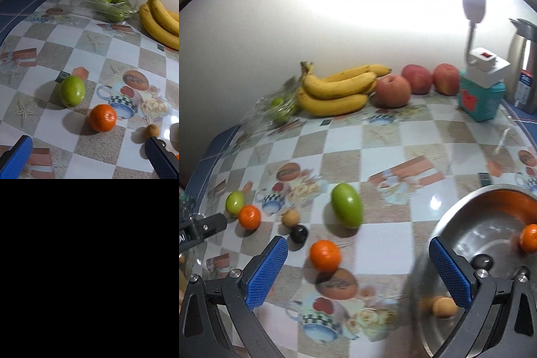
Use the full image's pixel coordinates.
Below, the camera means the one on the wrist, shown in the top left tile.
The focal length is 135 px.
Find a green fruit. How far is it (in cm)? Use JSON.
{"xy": [73, 90], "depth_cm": 19.0}
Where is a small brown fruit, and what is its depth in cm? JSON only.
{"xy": [152, 130], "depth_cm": 18.3}
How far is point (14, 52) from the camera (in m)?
0.258
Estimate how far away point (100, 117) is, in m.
0.177
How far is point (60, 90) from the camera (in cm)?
19.5
